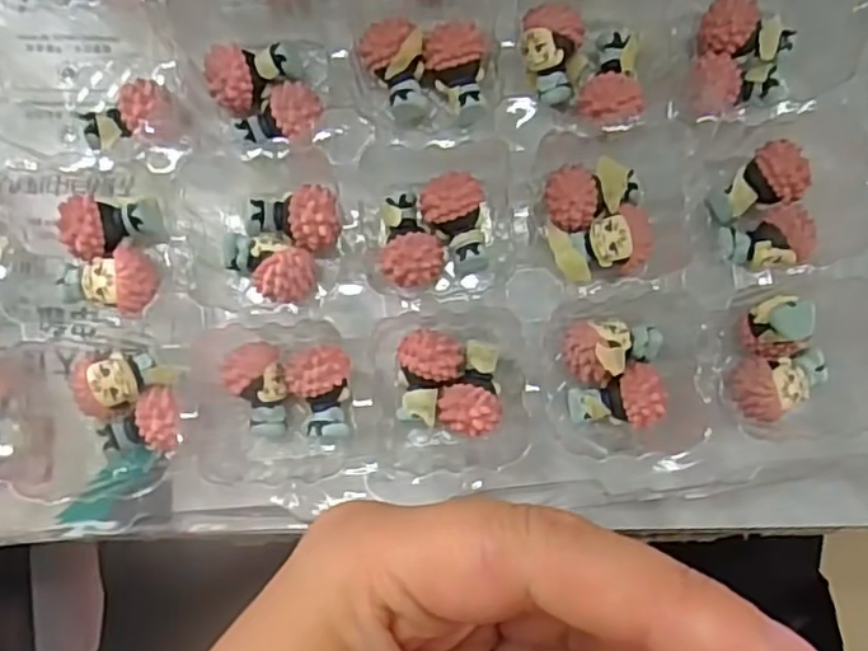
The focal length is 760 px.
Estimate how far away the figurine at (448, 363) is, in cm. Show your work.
Edges: (396, 358), (499, 359)
Physical span ≈ 3.3 cm
Apparent span = sqrt((499 - 396)^2 + (359 - 358)^2) = 103 px
Depth = focal length * physical span / apparent span = 760 * 3.3 / 103 = 24.3 cm
